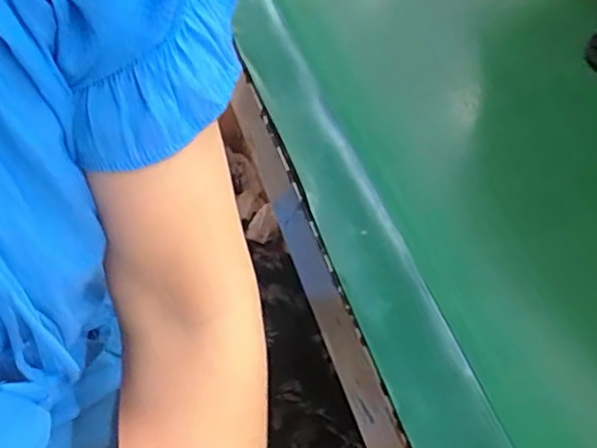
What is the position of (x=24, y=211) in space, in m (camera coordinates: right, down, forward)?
(-0.104, -0.005, 0.212)

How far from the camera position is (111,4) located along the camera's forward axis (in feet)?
0.64

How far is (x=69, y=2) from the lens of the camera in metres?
0.19

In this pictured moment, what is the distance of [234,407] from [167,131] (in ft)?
0.42

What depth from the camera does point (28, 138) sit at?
202 mm

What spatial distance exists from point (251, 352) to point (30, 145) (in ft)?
0.46

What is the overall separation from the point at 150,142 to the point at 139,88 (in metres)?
0.02

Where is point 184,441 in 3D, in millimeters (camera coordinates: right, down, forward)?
(-52, 98, 266)

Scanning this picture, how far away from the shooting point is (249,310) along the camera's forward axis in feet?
0.93

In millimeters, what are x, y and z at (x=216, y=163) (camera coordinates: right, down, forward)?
(-39, -28, 276)

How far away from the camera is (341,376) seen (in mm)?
377

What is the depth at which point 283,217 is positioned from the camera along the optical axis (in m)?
0.43

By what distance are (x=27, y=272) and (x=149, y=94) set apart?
0.09m

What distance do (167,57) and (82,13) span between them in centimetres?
4.4

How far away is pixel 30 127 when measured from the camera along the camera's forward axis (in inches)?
7.90

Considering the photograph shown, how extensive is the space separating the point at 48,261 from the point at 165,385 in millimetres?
84

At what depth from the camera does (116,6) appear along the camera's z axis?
0.648 ft

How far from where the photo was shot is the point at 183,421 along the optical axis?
0.27 meters
